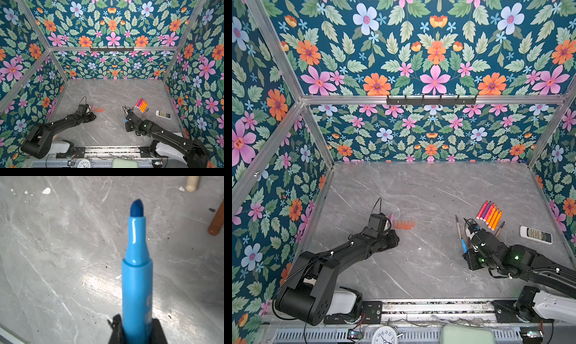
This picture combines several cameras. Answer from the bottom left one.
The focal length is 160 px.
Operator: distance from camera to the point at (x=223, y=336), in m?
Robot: 0.154 m
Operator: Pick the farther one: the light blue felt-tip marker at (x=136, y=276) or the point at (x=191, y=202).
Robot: The point at (x=191, y=202)
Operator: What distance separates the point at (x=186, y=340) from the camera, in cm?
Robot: 16.8 cm
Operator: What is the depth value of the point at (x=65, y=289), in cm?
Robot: 22.0 cm
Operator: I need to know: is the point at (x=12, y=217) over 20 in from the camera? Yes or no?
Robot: No
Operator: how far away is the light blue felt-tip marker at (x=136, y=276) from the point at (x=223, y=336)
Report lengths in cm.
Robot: 14.1 cm
